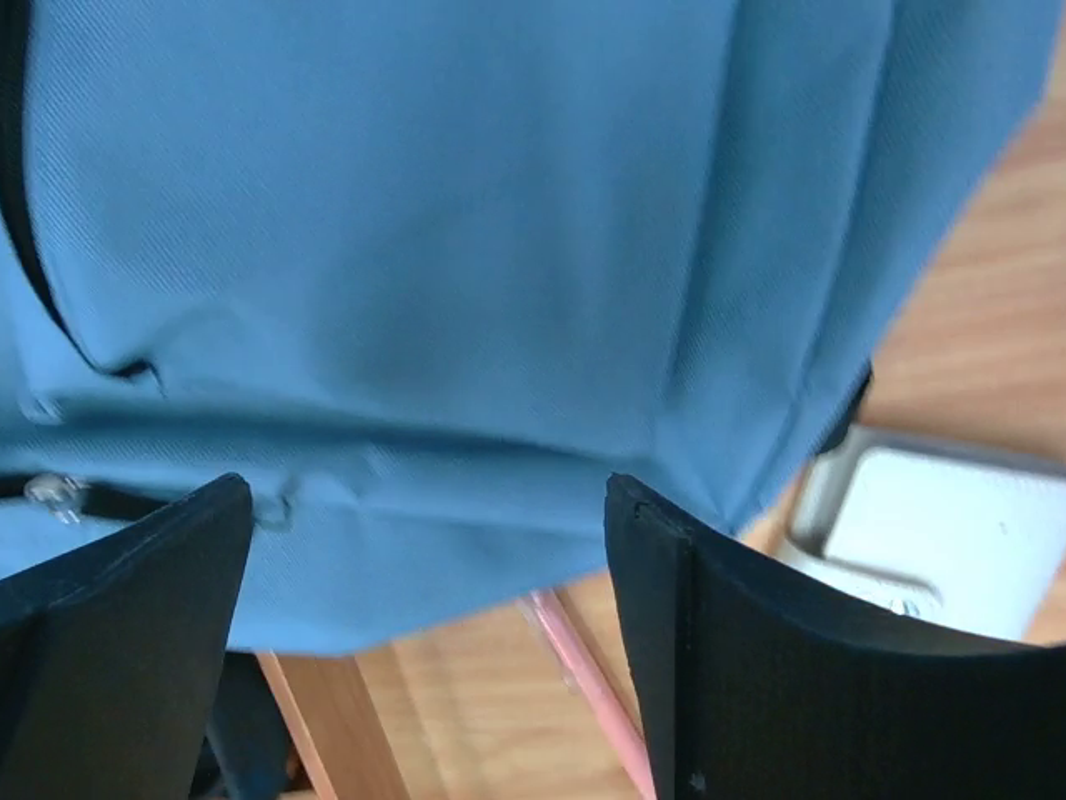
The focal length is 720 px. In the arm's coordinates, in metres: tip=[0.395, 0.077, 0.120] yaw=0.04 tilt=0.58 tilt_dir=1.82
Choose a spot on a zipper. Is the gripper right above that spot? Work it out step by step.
Zipper: at (7, 37)
Spot straight below the gripper: (452, 430)
Offset right in the image ≈ -0.088 m
Offset up in the image ≈ 0.090 m
Image right, in the arm's axes = (cos(yaw), sin(yaw)) = (cos(0.04), sin(0.04)) = (0.999, 0.040)
Image up, in the arm's axes = (-sin(yaw), cos(yaw)) = (-0.040, 0.999)
Move = offset right × image right + offset up × image up = -0.088 × (0.999, 0.040) + 0.090 × (-0.040, 0.999) = (-0.092, 0.086) m
Target = tip + move = (0.395, 0.077) + (-0.092, 0.086) = (0.303, 0.163) m
Distance to move = √((-0.092)² + 0.086²) = 0.126 m
Lined up (within 0.02 m)? 0.126 ≥ 0.02, so no
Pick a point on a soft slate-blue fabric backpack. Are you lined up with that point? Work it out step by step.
Soft slate-blue fabric backpack: at (423, 259)
Spot straight below the gripper: (452, 430)
Offset right in the image ≈ -0.006 m
Offset up in the image ≈ 0.044 m
Image right, in the arm's axes = (cos(yaw), sin(yaw)) = (cos(0.04), sin(0.04)) = (0.999, 0.040)
Image up, in the arm's axes = (-sin(yaw), cos(yaw)) = (-0.040, 0.999)
Move = offset right × image right + offset up × image up = -0.006 × (0.999, 0.040) + 0.044 × (-0.040, 0.999) = (-0.008, 0.044) m
Target = tip + move = (0.395, 0.077) + (-0.008, 0.044) = (0.387, 0.121) m
Distance to move = √((-0.008)² + 0.044²) = 0.045 m
Lined up (within 0.02 m)? 0.045 ≥ 0.02, so no
